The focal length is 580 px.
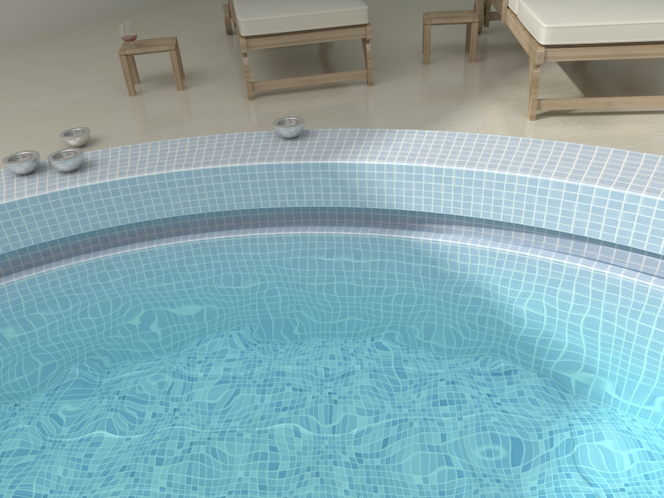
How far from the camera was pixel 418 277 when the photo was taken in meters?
2.15

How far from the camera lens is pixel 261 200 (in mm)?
2390

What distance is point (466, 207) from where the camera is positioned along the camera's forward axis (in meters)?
2.23

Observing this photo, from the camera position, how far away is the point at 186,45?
4435 millimetres

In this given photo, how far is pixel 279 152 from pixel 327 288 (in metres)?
0.63

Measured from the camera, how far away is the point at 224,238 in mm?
2481

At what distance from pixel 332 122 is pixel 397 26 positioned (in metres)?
2.11

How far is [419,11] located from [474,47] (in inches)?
64.8

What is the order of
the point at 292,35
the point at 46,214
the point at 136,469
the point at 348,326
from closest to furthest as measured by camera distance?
the point at 136,469
the point at 348,326
the point at 46,214
the point at 292,35

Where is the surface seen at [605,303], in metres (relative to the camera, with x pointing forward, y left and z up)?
(1.96, -0.93, -0.19)

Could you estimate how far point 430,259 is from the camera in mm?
2248

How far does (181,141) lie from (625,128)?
6.48ft

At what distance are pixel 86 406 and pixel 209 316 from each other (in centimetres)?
50

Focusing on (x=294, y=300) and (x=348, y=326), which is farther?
(x=294, y=300)

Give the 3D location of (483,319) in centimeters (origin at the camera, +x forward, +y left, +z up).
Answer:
(193, -51, -24)

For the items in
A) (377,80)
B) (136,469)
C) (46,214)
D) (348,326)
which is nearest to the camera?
(136,469)

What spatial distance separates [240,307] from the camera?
2070 mm

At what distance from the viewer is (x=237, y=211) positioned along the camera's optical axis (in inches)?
99.5

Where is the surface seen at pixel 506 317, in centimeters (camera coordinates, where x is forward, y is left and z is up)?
(193, -59, -23)

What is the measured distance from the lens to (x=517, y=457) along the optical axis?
1.48 meters

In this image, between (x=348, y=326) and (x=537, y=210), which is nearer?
(x=348, y=326)

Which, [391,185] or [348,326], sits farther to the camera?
[391,185]

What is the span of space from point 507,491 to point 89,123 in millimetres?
2701
